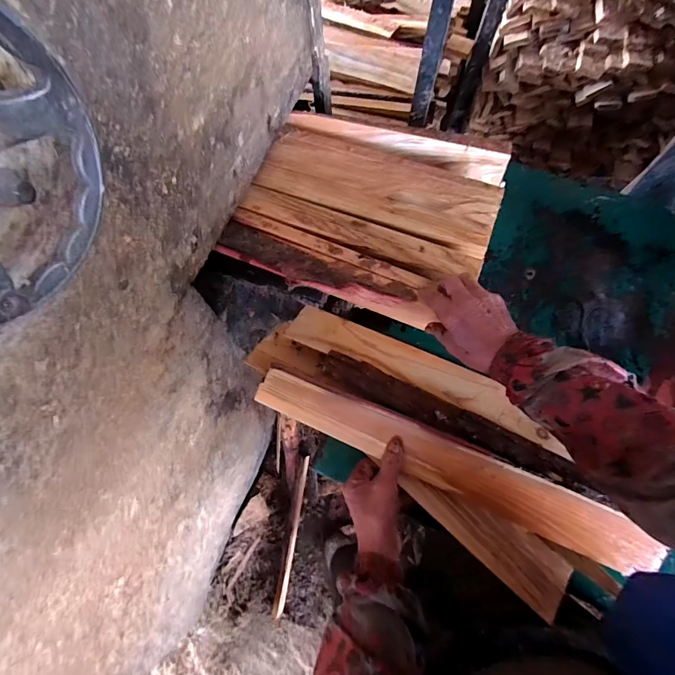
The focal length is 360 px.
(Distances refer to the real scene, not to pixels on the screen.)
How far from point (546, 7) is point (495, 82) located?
220 millimetres

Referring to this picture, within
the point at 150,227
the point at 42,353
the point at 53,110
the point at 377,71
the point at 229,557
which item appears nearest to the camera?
the point at 53,110

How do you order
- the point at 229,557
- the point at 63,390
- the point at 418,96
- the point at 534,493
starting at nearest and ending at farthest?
the point at 63,390, the point at 534,493, the point at 418,96, the point at 229,557

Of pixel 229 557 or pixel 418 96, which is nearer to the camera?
pixel 418 96

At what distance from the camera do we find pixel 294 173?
57.5 centimetres

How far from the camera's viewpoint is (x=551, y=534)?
0.451 metres

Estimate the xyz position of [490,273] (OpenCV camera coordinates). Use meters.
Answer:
(0.258, -0.108, 0.616)

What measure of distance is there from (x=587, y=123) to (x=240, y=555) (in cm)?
188.9

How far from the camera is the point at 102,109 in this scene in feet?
0.941

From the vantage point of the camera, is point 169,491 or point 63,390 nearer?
point 63,390

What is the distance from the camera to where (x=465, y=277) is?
0.454 m

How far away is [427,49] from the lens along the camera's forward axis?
712 mm

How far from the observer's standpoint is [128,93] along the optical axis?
0.999ft

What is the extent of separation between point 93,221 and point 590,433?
1.465 ft

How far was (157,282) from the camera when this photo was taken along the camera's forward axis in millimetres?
418

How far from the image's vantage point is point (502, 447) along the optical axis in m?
0.467

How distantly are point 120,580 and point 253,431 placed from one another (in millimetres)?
491

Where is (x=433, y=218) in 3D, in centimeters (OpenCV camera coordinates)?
(14.4, -17.9, 54.6)

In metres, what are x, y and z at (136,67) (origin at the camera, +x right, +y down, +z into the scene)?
(-0.167, -0.225, 0.304)

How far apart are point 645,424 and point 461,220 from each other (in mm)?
350

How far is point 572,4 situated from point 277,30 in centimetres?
105.9

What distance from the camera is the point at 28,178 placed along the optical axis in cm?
25.3
